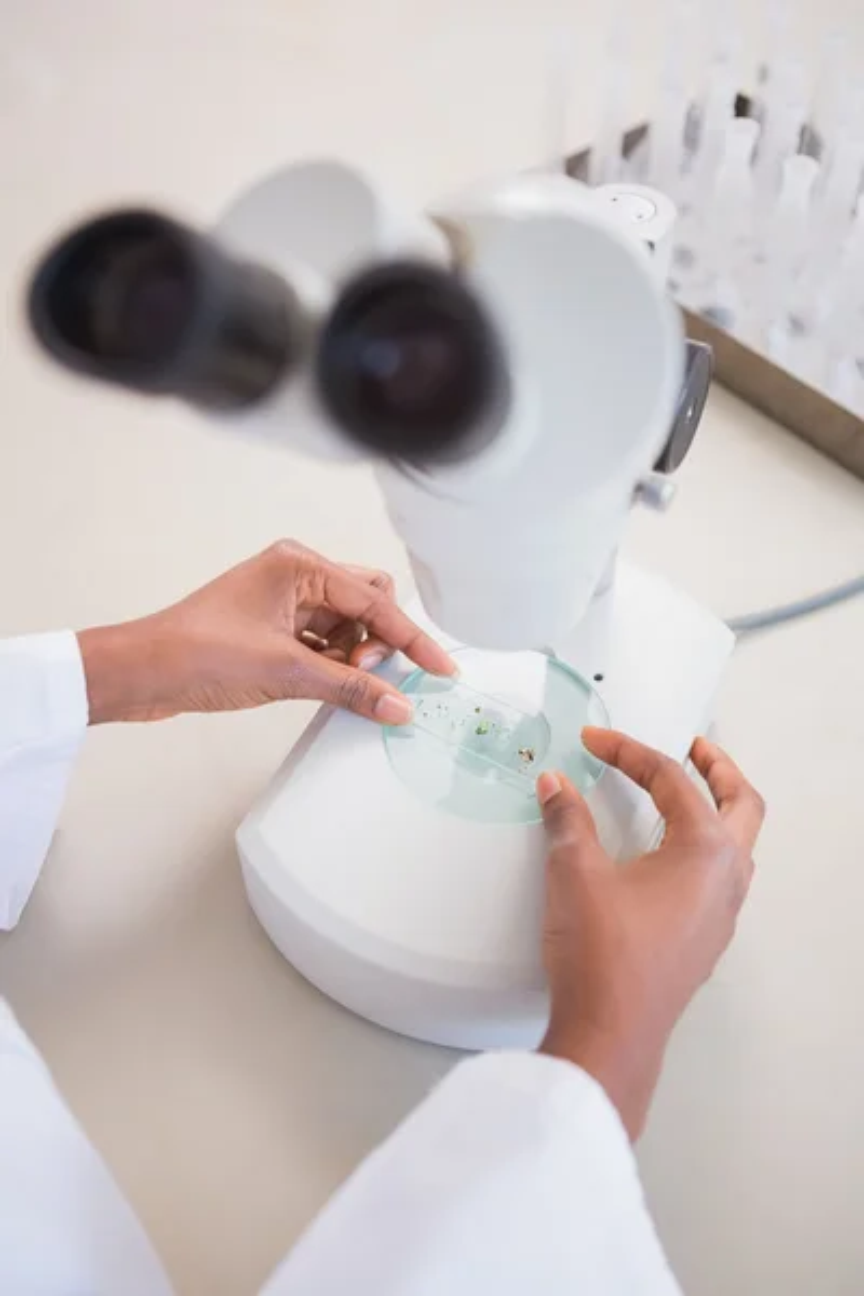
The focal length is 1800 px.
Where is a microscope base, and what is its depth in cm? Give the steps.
Position in the image: (446, 871)
Opposite edges: (303, 975), (718, 621)
Size in pixels = sqrt((718 - 303)^2 + (975 - 621)^2) = 545 px
Real size: about 21.2 cm
Depth = focal length * real size / size in pixels = 1800 * 21.2 / 545 = 70.0 cm
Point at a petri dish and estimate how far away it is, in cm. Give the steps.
Position in the image: (495, 733)
Opposite edges: (389, 761), (603, 707)
Size in pixels = sqrt((603 - 389)^2 + (761 - 707)^2) = 221 px
Real size: about 9.1 cm
Depth = focal length * real size / size in pixels = 1800 * 9.1 / 221 = 74.1 cm
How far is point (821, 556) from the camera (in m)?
0.913
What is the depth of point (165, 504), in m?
0.950
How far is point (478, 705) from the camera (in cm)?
75.8
